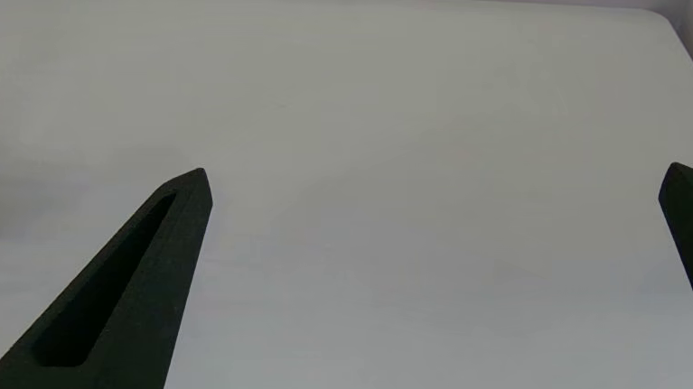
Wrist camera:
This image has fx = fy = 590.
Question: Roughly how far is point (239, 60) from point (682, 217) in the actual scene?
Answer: roughly 54.4 centimetres

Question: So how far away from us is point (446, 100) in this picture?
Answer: roughly 54.7 centimetres

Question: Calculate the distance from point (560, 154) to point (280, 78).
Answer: roughly 27.6 centimetres

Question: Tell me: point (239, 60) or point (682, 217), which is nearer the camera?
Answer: point (682, 217)

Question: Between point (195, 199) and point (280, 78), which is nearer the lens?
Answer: point (195, 199)

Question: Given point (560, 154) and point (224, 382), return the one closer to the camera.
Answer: point (224, 382)

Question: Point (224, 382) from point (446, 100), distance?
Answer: roughly 33.3 centimetres

